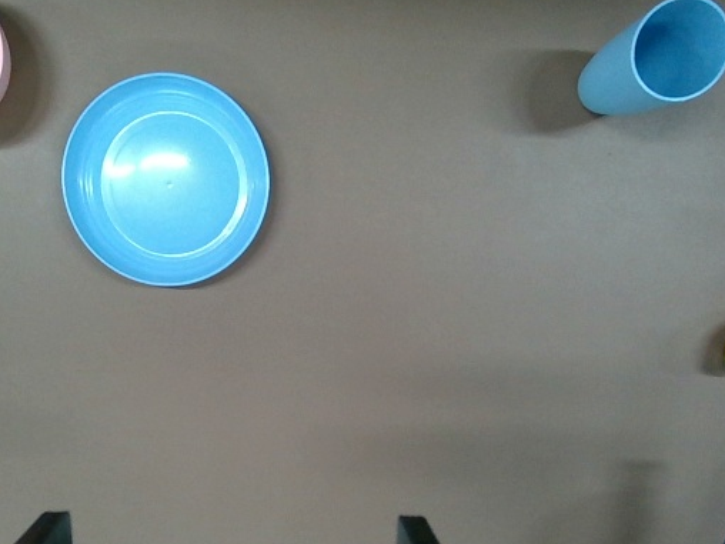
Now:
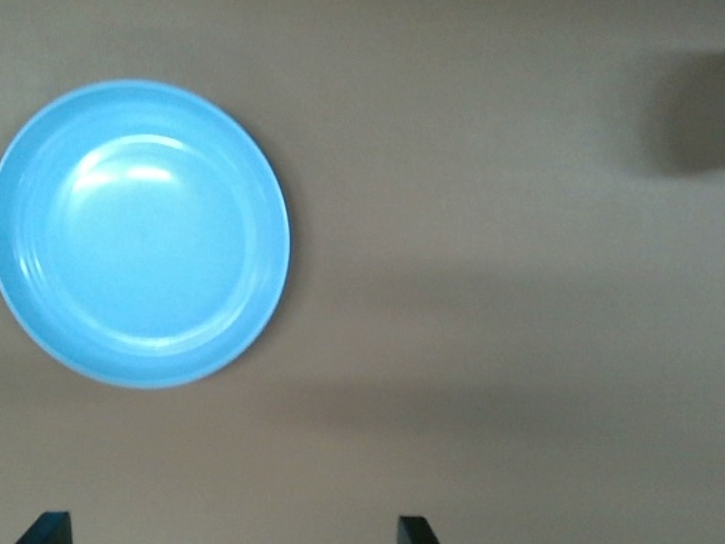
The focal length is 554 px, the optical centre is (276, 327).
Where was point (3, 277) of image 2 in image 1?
[71, 209]
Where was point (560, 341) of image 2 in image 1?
[467, 254]
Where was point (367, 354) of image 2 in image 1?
[328, 266]
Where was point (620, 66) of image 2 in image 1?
[491, 60]
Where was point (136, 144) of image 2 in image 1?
[164, 117]
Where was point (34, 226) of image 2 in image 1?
[93, 174]
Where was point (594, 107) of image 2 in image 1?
[476, 88]
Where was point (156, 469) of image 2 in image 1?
[175, 358]
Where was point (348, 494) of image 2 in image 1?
[319, 376]
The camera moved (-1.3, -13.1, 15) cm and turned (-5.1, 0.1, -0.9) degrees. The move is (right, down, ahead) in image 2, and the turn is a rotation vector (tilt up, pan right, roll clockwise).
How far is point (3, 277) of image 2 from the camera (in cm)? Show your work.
Match in image 1: (71, 209)
Lens distortion: small
With the camera's turn undone = (71, 209) rotated by (5.1, -0.1, 0.9) degrees = (67, 153)
Shift in y = 153 - 277 = -124 px
Pixels from centre = 153 - 327 = -174 px
Depth = (focal length · move down - pixels from centre · move ahead) / shift = (554 · (-13.1) - (-174) · 15) / (-124) = (-7257.4 - (-2610)) / (-124) = -4647.4 / (-124) = 37.5 cm
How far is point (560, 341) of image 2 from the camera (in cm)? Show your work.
Match in image 1: (467, 254)
Lens distortion: small
With the camera's turn undone = (467, 254) rotated by (5.1, -0.1, 0.9) degrees = (470, 206)
Shift in y = 206 - 341 = -135 px
Pixels from centre = 206 - 327 = -121 px
Depth = (focal length · move down - pixels from centre · move ahead) / shift = (554 · (-13.1) - (-121) · 15) / (-135) = (-7257.4 - (-1815)) / (-135) = -5442.4 / (-135) = 40.3 cm
